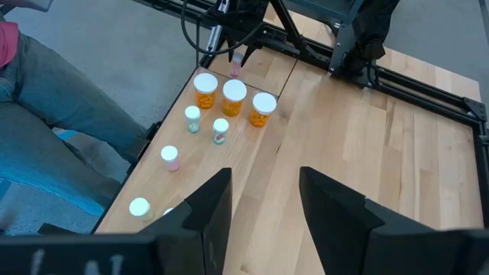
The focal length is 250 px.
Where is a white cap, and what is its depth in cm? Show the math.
Location: (206, 80)
Edges: (194, 83), (217, 83)
Apparent size = 217 - 194 = 23 px
True size ≈ 4.3 cm
Depth = focal length * true size / apparent size = 250 * 4.3 / 23 = 46.7 cm
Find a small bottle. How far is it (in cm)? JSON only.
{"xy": [169, 151], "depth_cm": 40.5}
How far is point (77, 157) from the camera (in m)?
0.796
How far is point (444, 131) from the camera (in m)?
0.650
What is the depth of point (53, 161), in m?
0.706
